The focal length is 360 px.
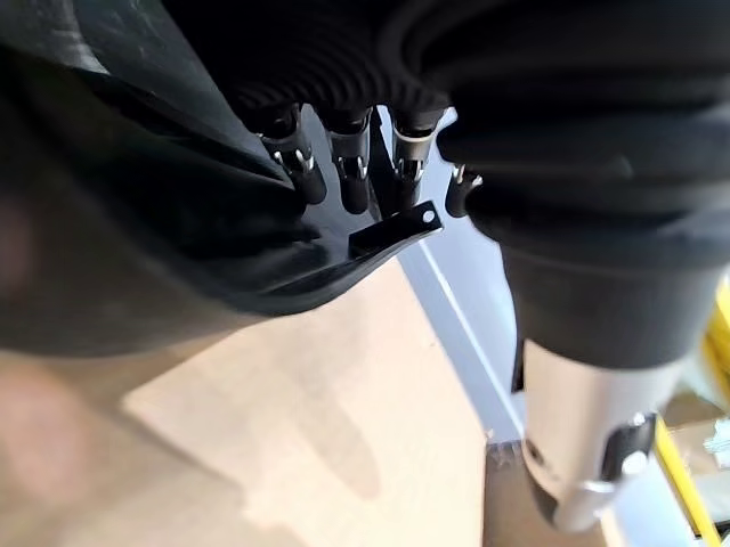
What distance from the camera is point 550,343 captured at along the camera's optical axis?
0.08m

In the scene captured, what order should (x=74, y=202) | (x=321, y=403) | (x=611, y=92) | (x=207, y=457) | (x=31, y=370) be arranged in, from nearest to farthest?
(x=611, y=92)
(x=74, y=202)
(x=31, y=370)
(x=207, y=457)
(x=321, y=403)

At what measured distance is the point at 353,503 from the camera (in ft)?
0.83

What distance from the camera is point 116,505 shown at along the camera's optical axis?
0.14 m

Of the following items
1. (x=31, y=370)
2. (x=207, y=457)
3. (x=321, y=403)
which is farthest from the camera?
(x=321, y=403)

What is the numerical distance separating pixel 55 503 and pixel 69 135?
0.12m

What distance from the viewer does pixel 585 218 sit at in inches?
2.49

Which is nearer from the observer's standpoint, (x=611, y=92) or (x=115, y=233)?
(x=611, y=92)

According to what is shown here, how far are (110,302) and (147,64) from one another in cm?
12.9

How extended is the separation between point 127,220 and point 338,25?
0.07 m

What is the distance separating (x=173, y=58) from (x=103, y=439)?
17.6cm

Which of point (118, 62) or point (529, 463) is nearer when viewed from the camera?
point (529, 463)

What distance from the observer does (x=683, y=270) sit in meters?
0.06

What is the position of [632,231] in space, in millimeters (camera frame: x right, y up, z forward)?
(43, 10, 61)

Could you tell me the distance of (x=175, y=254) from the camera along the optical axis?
9.6 cm

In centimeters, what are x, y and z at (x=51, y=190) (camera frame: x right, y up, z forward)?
(-7.4, 2.3, 8.3)

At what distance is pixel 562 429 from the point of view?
0.09 metres

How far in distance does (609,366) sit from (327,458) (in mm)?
212

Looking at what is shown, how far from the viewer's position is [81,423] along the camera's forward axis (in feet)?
0.46

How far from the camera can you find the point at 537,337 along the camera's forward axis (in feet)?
0.28

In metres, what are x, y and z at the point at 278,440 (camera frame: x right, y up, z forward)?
(-0.056, -0.089, 0.214)

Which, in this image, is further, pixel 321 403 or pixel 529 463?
pixel 321 403

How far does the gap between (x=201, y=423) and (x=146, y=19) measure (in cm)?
19.5
